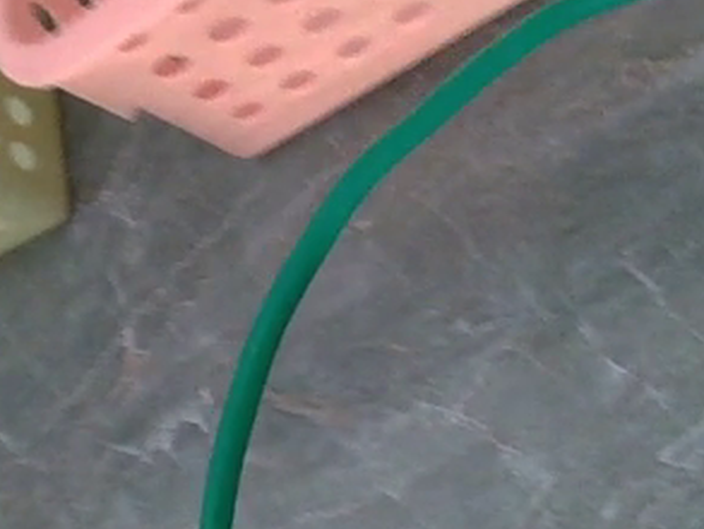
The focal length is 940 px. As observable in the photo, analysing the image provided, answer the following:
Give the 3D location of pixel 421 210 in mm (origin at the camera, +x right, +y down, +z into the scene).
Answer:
(15, -13, 225)

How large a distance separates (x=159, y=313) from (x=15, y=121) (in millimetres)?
70

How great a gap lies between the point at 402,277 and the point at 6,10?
106mm

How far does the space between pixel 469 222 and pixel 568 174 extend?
0.077ft

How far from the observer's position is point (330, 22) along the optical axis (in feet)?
0.660

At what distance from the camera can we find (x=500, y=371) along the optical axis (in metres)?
0.209

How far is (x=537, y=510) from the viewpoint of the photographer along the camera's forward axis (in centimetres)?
19.9

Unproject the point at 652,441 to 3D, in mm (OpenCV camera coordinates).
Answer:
(57, 34, 192)

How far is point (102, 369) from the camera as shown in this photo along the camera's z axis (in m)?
0.259

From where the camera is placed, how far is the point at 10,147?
25.5cm

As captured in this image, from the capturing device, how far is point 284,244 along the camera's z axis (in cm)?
24.0

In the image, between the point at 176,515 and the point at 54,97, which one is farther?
the point at 54,97

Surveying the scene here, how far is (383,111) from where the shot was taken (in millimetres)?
236

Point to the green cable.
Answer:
[265, 325]

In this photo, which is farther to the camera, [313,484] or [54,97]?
[54,97]

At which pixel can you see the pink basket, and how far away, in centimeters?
(219, 10), 18.3 centimeters

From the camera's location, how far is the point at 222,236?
250 millimetres

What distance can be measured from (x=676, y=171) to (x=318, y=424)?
95 mm
